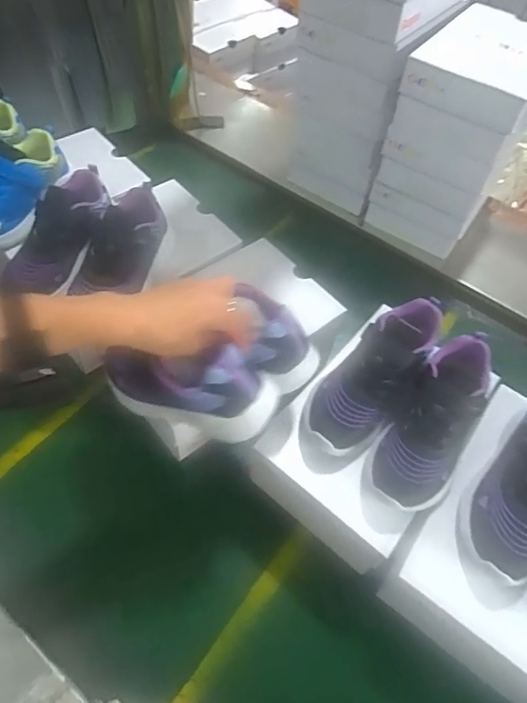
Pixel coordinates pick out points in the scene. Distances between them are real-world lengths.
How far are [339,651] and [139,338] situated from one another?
0.415 metres

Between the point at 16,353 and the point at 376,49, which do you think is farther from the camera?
the point at 376,49

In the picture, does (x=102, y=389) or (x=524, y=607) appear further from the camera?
(x=102, y=389)

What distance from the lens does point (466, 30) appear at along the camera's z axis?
74.7 centimetres

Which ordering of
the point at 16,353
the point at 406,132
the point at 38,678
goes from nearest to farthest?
the point at 16,353
the point at 38,678
the point at 406,132

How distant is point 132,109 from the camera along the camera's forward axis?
1.020m

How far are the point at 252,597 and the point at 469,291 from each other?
0.600m

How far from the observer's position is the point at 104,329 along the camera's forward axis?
0.419m

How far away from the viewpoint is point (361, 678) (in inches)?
21.98

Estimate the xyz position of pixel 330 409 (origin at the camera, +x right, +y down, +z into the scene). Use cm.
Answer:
(7.6, 6.3, 58.0)

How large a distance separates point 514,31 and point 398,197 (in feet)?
0.967

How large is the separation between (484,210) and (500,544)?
72.8cm

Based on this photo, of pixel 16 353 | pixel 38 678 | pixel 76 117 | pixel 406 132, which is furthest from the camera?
pixel 76 117

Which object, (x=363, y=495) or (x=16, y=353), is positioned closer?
(x=16, y=353)

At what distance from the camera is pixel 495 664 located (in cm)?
53.1

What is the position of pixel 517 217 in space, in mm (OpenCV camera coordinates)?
(509, -272, 999)

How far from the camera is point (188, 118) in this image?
3.600 ft

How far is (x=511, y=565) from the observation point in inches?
19.99

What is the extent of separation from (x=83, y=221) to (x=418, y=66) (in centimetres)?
50.7

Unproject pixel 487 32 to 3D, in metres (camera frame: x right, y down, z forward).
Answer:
(0.341, -0.488, 0.743)

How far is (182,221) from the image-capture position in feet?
2.659

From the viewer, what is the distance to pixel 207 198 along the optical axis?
1.143 meters

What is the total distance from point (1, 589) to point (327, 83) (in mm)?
845
